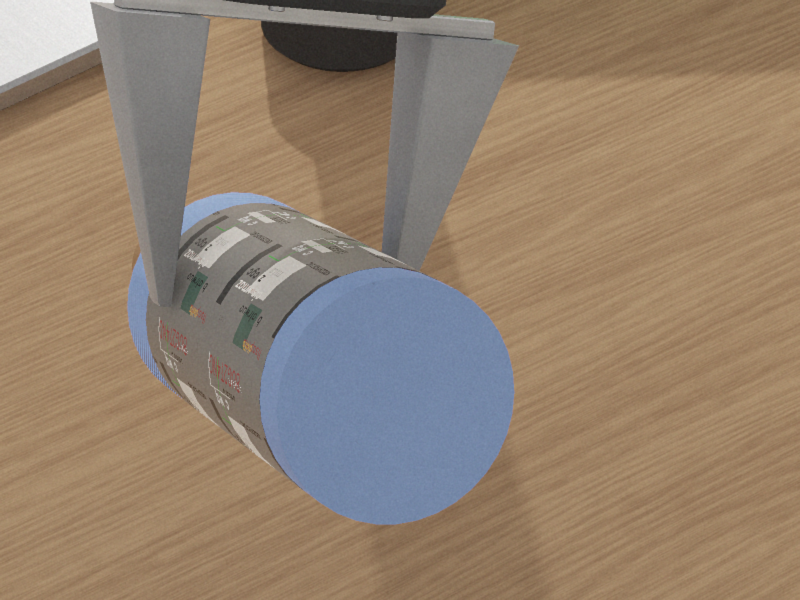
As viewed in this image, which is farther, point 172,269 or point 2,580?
point 2,580

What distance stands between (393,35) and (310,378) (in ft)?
1.468

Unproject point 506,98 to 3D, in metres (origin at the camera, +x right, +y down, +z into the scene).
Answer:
(0.043, -0.082, 1.262)

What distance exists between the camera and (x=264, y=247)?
35.61 inches

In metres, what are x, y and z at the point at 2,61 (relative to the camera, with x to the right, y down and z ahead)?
(-0.162, -0.097, 1.257)

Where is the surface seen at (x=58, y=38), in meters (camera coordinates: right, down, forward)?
(-0.140, -0.107, 1.270)

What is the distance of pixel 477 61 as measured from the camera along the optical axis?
3.084 feet

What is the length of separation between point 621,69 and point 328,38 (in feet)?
0.402

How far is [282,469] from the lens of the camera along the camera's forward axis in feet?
2.816

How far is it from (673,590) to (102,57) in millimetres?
279

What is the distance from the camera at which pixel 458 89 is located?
3.087 feet

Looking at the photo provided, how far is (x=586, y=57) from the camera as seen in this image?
1.284 metres

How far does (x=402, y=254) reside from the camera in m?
0.952

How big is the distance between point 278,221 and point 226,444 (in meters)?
0.190

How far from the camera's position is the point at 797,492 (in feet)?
3.564

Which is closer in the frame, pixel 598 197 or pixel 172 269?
pixel 172 269

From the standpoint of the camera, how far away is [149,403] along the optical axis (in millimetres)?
1118

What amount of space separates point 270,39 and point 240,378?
0.433 m

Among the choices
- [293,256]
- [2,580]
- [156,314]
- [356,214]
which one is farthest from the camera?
[356,214]

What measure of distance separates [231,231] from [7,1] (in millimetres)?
389

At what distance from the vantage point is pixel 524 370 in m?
1.134

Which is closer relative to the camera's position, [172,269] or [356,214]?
[172,269]

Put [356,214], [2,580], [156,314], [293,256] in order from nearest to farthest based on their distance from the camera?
[293,256] < [156,314] < [2,580] < [356,214]
